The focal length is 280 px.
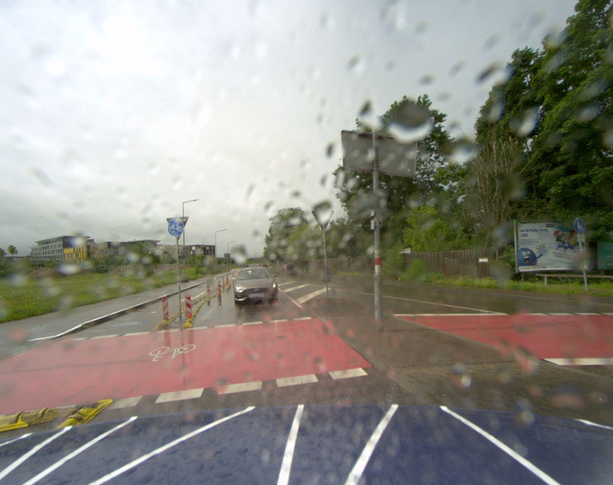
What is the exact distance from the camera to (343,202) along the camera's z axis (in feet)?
132

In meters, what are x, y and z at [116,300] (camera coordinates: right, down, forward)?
(-9.96, 3.05, 14.18)

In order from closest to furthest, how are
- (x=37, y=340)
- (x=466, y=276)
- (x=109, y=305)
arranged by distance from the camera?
(x=37, y=340) → (x=109, y=305) → (x=466, y=276)

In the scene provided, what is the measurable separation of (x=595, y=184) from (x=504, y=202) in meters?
3.46

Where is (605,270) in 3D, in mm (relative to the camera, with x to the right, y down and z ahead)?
(15353, 1508, 14545)

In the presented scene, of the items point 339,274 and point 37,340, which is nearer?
point 37,340

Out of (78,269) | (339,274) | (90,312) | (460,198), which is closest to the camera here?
(90,312)

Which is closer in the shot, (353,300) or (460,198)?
(353,300)

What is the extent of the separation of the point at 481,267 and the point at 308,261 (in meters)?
33.7

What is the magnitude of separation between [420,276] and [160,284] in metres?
19.0

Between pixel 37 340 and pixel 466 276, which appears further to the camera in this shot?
pixel 466 276

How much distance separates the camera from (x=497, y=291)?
13.4 meters

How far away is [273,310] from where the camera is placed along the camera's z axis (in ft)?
32.3

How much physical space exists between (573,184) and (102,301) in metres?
24.3

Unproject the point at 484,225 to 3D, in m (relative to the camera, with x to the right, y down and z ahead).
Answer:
(10.32, -0.92, 16.51)

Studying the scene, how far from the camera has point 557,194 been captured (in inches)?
543

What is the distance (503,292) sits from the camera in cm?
1303

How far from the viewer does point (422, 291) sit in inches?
620

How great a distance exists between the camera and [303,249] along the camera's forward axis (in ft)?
157

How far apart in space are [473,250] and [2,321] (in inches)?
822

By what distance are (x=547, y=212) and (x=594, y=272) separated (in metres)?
3.93

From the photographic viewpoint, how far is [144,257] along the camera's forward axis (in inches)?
1410

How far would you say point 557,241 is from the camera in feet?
47.7
